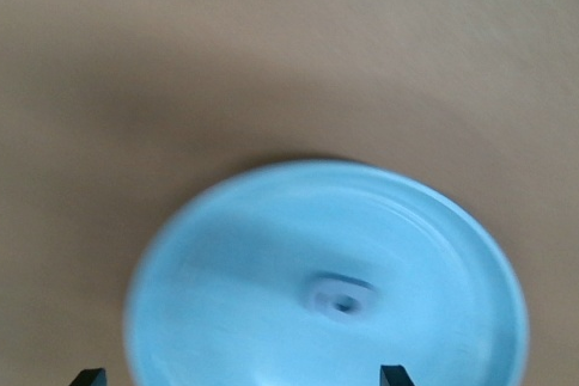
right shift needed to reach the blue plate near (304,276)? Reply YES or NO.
YES
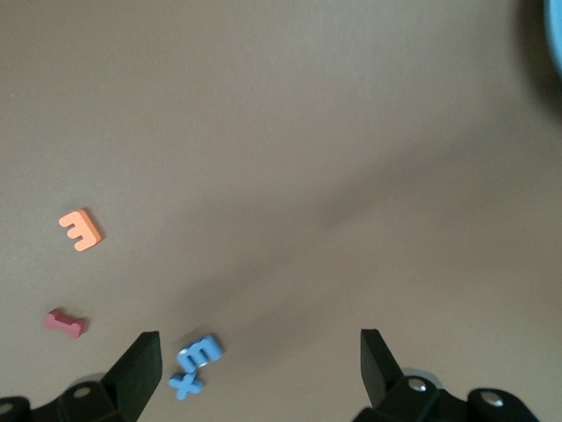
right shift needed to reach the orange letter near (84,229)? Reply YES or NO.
NO
